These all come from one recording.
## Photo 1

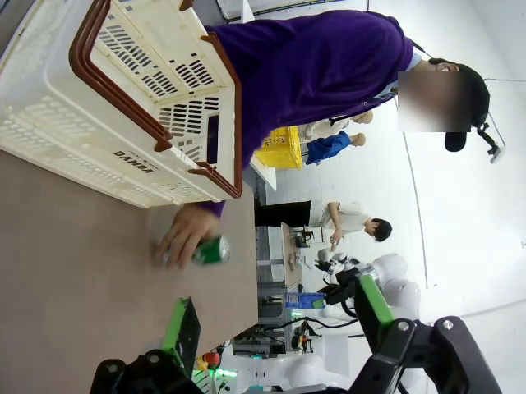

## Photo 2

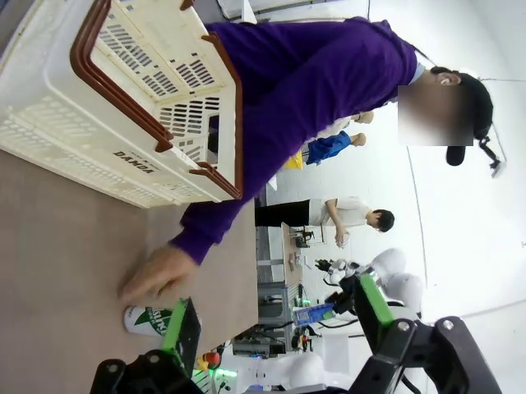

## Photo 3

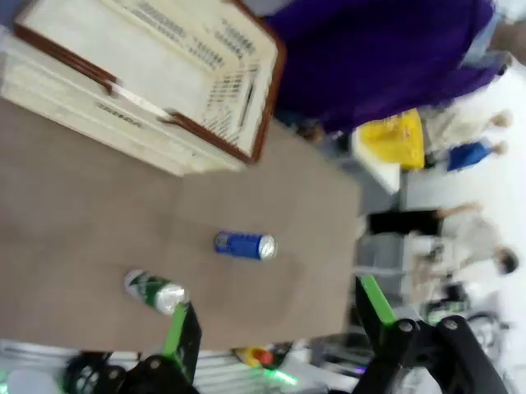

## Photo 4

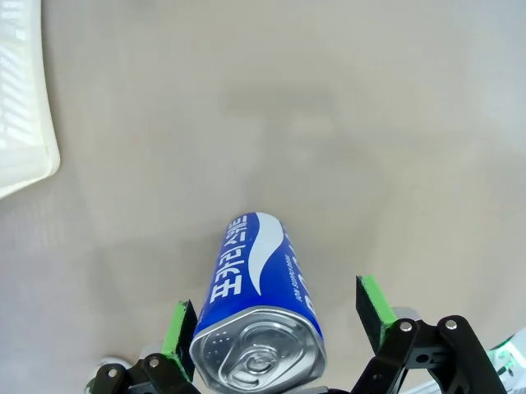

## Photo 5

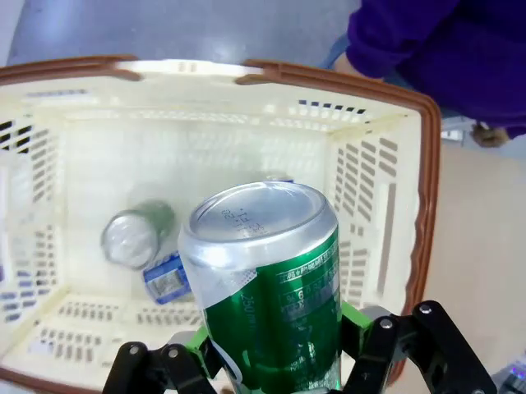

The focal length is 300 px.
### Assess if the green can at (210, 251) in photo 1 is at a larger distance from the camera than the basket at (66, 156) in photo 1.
Yes

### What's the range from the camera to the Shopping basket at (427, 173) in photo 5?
~21.7 cm

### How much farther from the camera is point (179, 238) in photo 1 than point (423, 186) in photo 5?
26.6 cm

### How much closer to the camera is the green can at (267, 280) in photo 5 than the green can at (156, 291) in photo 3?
30.7 cm

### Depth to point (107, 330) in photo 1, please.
~34.8 cm

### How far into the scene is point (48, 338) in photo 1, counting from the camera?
~25.0 cm

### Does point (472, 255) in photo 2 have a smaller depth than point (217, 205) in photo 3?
No

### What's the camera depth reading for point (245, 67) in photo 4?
~18.7 cm

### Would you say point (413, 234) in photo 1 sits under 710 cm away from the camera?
Yes

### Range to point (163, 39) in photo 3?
~49.9 cm

